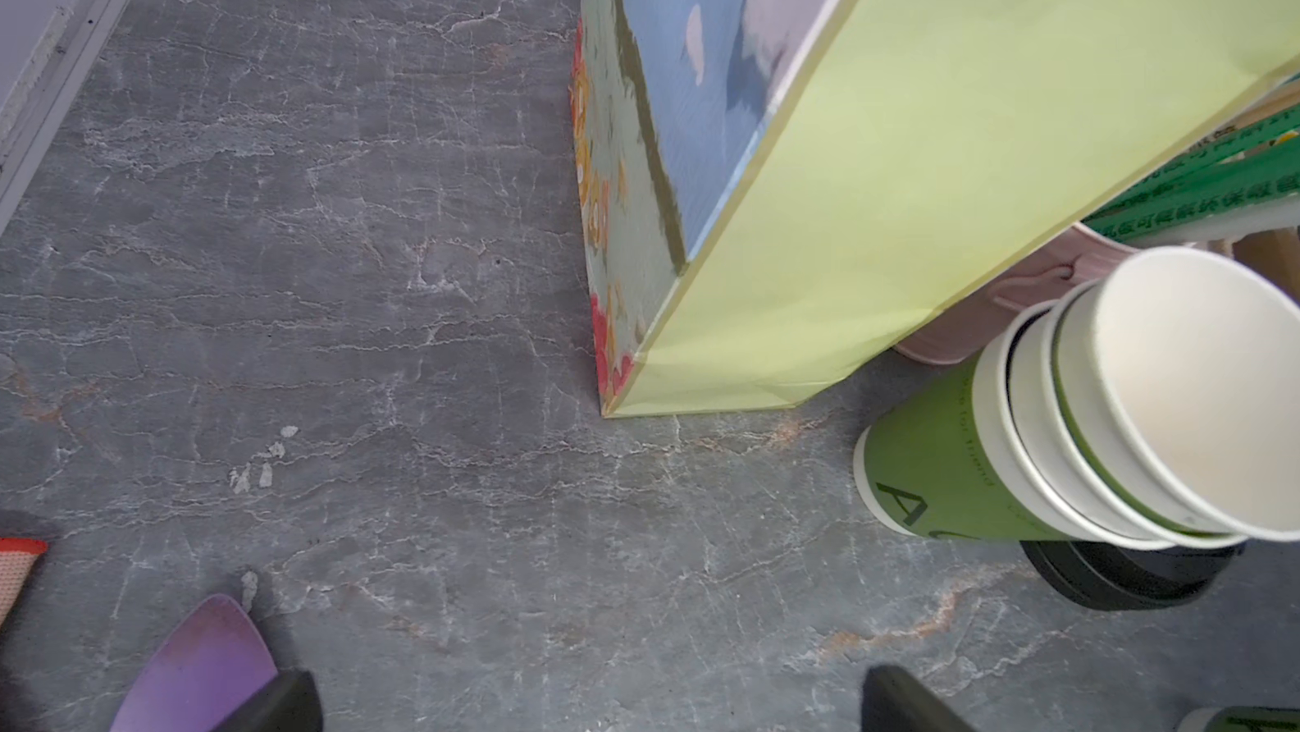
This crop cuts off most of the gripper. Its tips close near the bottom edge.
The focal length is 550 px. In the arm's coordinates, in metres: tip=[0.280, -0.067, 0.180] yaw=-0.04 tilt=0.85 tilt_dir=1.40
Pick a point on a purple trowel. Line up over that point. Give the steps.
Purple trowel: pixel (210, 665)
Going straight down, the gripper lands at: (515, 655)
Offset right in the image ≈ -0.123 m
Offset up in the image ≈ -0.001 m
Image right, in the arm's axes = (cos(yaw), sin(yaw)) = (cos(-0.04), sin(-0.04)) = (0.999, -0.040)
Image up, in the arm's axes = (-sin(yaw), cos(yaw)) = (0.040, 0.999)
Move = offset right * image right + offset up * image up = -0.123 * (0.999, -0.040) + (-0.001) * (0.040, 0.999) = (-0.123, 0.004) m
New position = tip + move = (0.280, -0.067) + (-0.123, 0.004) = (0.157, -0.063) m
Distance to move = sqrt((-0.123)^2 + 0.004^2) = 0.123 m
Lined up to begin with (within 0.02 m)? 0.123 >= 0.02, so no
